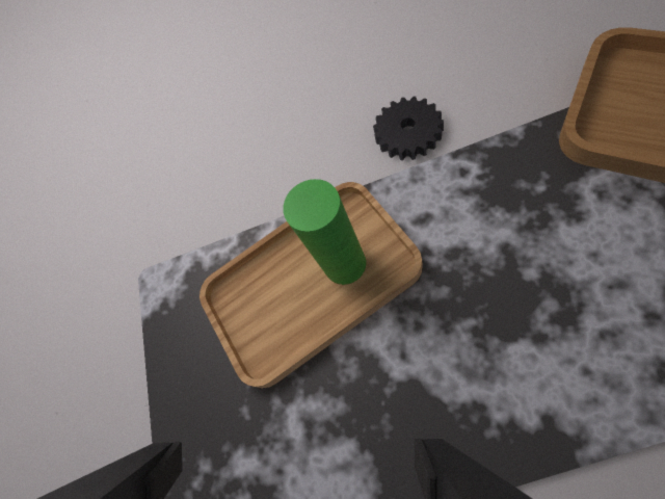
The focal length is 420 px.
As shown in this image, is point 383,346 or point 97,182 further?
point 97,182

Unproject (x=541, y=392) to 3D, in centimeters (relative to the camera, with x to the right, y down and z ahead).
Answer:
(11.5, 7.8, 23.2)

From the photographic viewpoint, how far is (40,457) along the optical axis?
0.941 feet

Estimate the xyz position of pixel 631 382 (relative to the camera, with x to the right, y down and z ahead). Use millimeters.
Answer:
(158, 70, 224)

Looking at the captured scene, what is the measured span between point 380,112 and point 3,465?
37.0 cm

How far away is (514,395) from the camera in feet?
0.768

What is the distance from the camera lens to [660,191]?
0.848 feet

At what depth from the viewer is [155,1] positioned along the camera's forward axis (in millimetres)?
460

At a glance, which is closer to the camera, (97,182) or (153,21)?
(97,182)

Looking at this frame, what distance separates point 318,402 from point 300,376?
1.9 centimetres

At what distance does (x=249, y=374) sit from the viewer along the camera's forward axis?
270mm

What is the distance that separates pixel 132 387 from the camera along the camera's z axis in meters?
0.291

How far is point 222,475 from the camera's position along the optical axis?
0.829 feet

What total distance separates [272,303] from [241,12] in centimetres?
30.6

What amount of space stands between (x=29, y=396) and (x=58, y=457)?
0.054 m

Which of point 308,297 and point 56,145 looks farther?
point 56,145

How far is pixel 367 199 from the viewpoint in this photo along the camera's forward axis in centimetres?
29.1
